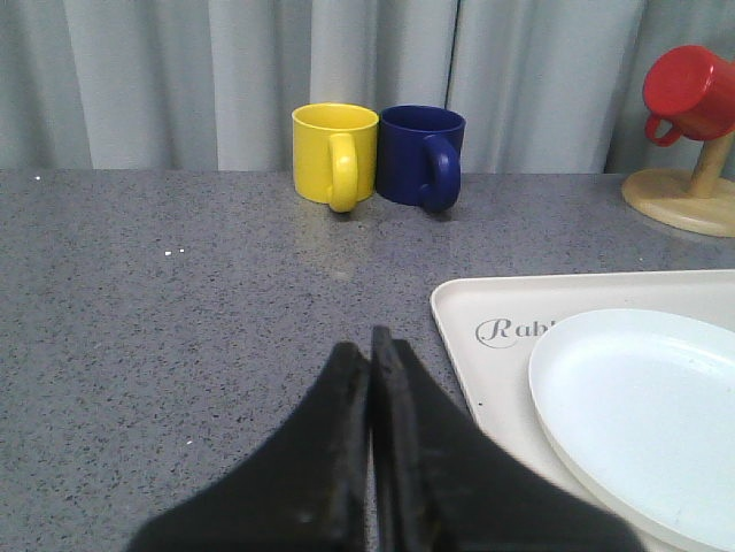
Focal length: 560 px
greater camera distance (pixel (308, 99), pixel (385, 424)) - Pixel (308, 99).
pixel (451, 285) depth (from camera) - 43.8 centimetres.
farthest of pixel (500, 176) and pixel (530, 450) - Pixel (500, 176).
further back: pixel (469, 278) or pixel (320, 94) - Pixel (320, 94).
